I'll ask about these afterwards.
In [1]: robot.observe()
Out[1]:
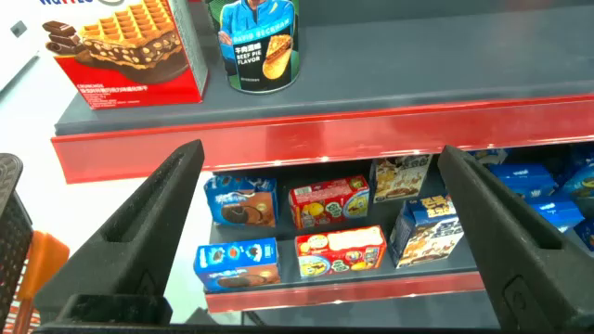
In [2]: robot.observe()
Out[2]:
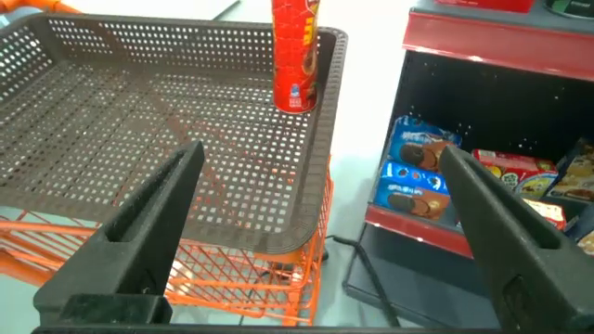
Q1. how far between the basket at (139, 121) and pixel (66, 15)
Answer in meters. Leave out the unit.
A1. 0.264

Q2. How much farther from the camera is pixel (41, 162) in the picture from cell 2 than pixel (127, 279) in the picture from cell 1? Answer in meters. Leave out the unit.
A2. 0.320

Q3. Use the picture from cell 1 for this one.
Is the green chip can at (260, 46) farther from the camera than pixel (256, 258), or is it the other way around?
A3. pixel (256, 258)

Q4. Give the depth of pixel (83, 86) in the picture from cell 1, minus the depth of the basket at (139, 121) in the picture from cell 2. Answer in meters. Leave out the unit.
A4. -0.199

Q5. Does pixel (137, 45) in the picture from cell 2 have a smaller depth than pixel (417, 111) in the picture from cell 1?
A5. no

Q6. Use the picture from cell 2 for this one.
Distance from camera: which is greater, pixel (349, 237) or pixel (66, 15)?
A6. pixel (349, 237)

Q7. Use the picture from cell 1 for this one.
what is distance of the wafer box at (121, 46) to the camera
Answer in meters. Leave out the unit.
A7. 0.214

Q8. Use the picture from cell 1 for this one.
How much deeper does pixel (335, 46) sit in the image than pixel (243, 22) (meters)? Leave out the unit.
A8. 0.085

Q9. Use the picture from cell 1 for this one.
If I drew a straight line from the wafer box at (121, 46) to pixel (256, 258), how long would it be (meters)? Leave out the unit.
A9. 0.374

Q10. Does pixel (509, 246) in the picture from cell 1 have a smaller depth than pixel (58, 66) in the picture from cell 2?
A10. yes

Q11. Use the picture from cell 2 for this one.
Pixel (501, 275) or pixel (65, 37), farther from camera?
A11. pixel (65, 37)

